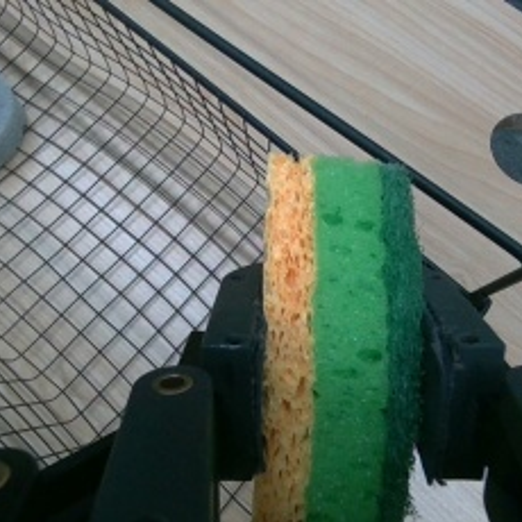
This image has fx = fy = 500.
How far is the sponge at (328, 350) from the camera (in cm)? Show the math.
True span ≈ 2.5 cm
Edge pixels: (267, 348), (419, 355)
Span in pixels = sqrt((419 - 267)^2 + (355 - 348)^2) = 152 px
Distance from the camera = focal length * true span / span in pixels = 500 * 2.5 / 152 = 8.2 cm
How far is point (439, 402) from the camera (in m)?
0.077
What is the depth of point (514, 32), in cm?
30.9
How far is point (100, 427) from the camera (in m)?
0.221
